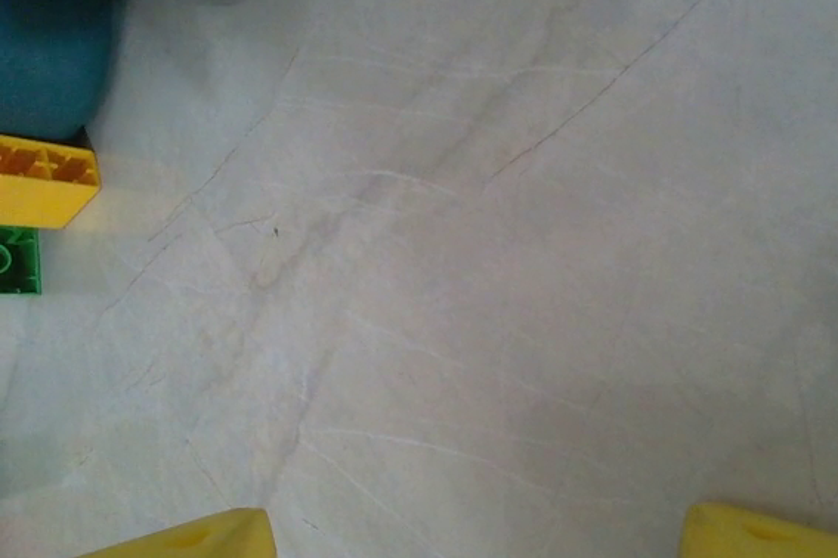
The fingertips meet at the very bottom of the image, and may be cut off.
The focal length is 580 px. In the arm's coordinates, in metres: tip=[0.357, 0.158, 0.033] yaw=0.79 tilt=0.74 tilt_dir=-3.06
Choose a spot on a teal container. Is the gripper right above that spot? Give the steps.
Teal container: at (56, 9)
Where the gripper would land: (538, 501)
Offset right in the image ≈ -0.151 m
Offset up in the image ≈ 0.131 m
Image right, in the arm's axes = (cos(yaw), sin(yaw)) = (cos(0.79), sin(0.79)) = (0.704, 0.710)
Image up, in the arm's axes = (-sin(yaw), cos(yaw)) = (-0.710, 0.704)
Move = offset right * image right + offset up * image up = -0.151 * (0.704, 0.710) + 0.131 * (-0.710, 0.704) = (-0.199, -0.015) m
Target = tip + move = (0.357, 0.158) + (-0.199, -0.015) = (0.158, 0.143) m
Length of the move = sqrt((-0.199)^2 + (-0.015)^2) = 0.200 m
Lined up (within 0.02 m)? 0.200 >= 0.02, so no
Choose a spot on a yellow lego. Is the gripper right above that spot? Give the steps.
Yellow lego: at (48, 179)
Where the gripper would land: (538, 501)
Offset right in the image ≈ -0.179 m
Offset up in the image ≈ 0.084 m
Image right, in the arm's axes = (cos(yaw), sin(yaw)) = (cos(0.79), sin(0.79)) = (0.704, 0.710)
Image up, in the arm's axes = (-sin(yaw), cos(yaw)) = (-0.710, 0.704)
Move = offset right * image right + offset up * image up = -0.179 * (0.704, 0.710) + 0.084 * (-0.710, 0.704) = (-0.186, -0.068) m
Target = tip + move = (0.357, 0.158) + (-0.186, -0.068) = (0.171, 0.090) m
Length of the move = sqrt((-0.186)^2 + (-0.068)^2) = 0.198 m
Lined up (within 0.02 m)? 0.198 >= 0.02, so no
